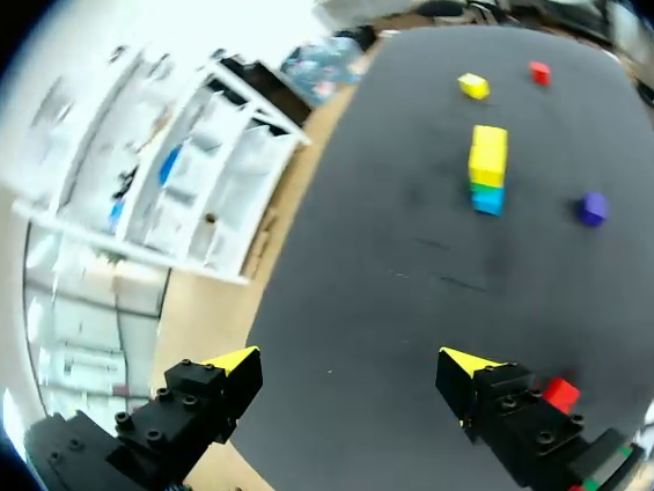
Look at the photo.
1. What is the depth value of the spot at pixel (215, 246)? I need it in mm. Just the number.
1373
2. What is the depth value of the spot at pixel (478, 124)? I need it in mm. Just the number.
293
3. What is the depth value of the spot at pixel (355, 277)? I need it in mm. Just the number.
337
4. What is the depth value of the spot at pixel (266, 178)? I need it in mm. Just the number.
1575
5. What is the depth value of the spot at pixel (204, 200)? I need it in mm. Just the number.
1245
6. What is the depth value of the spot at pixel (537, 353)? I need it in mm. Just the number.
170
